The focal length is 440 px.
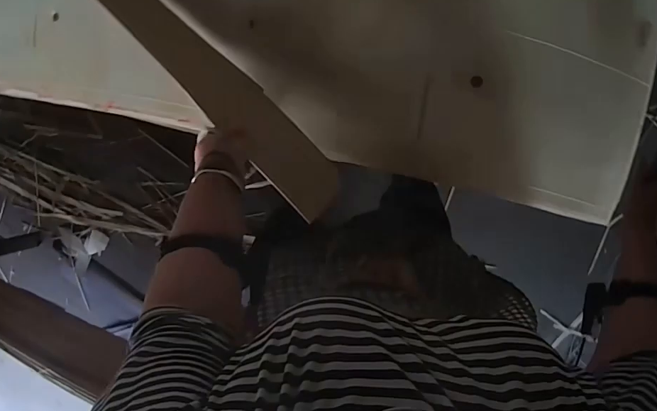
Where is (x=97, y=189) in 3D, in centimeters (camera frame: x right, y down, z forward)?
(-81.3, -5.2, 139.1)

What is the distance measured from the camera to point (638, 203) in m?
0.489

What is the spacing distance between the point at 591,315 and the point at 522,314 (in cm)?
22.2

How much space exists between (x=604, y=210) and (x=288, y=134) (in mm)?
524

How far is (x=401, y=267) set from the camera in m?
0.632

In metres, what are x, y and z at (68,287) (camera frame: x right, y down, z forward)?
(-1.113, 0.370, 1.634)

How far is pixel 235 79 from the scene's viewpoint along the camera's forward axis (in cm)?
60.1

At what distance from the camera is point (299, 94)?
1.987 ft

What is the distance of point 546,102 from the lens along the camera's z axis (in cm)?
57.7

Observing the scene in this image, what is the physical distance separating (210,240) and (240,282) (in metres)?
0.056

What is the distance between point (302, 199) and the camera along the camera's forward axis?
2.015ft

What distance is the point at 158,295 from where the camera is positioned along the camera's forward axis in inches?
15.75

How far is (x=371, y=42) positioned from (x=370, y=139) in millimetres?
137

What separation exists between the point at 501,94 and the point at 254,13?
373 millimetres

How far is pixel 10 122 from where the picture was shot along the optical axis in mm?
1318

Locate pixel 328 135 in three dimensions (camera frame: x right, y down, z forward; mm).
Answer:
(0, -98, 615)

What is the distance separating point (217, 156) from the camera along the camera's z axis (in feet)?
1.700
